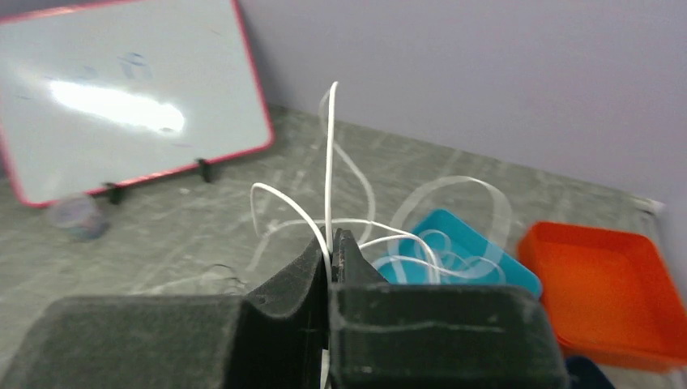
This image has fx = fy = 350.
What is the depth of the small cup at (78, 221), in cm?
53.6
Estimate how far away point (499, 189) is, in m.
0.650
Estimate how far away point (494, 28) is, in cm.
52.3
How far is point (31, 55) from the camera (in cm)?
56.0
